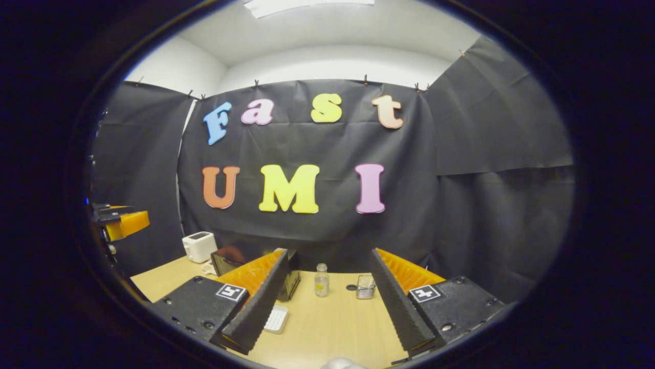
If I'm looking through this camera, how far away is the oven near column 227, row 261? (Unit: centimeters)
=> ~50.8 cm
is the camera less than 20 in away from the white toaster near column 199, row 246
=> no
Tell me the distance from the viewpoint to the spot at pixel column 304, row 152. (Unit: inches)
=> ~36.1 in
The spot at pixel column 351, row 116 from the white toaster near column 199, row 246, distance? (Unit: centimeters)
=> ~128.4 cm
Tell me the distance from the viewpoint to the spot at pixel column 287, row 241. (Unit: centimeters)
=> ~89.5 cm
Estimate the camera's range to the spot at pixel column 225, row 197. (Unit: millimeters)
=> ~921 mm
